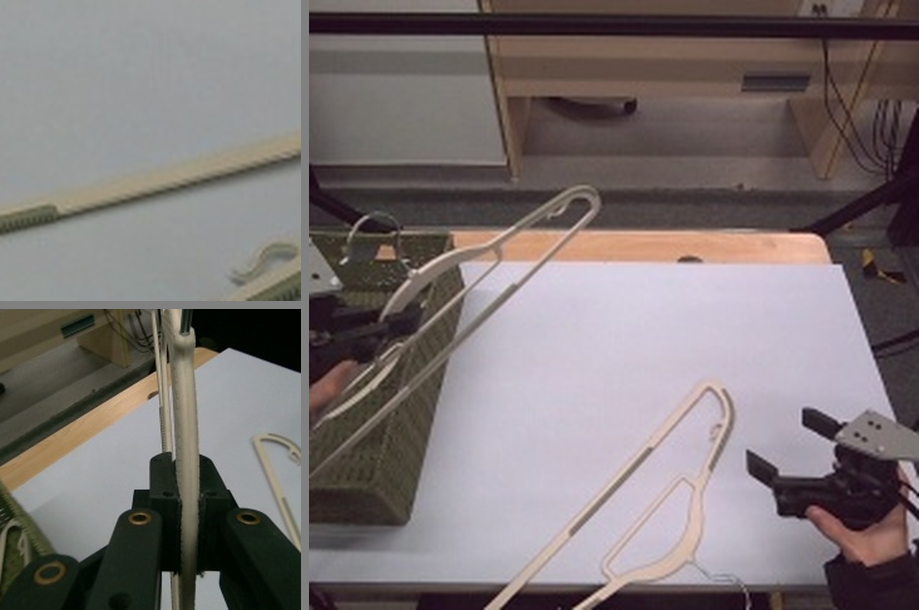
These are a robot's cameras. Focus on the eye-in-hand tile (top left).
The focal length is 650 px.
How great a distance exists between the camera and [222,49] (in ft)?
1.114

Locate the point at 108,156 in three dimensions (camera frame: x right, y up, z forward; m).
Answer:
(-0.019, -0.002, 0.294)

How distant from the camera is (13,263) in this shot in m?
0.259

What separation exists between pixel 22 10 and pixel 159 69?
112 millimetres

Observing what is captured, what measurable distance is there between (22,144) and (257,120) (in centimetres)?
11.1

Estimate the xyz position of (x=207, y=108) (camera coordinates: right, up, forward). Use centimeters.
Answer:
(2.7, 2.0, 30.8)

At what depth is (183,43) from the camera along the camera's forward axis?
34.8 cm

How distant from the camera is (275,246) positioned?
248 mm

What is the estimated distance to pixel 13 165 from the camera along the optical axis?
29.8cm

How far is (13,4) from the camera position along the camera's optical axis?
40.0 centimetres

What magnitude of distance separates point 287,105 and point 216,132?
0.123 ft

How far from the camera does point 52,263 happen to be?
256mm

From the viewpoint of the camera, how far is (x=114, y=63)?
0.343 meters

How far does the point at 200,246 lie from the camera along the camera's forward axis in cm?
25.3

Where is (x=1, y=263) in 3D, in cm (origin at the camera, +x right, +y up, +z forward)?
(-5.9, -4.4, 26.0)

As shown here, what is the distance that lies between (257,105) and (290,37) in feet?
0.187

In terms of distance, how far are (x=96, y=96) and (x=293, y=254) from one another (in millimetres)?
132
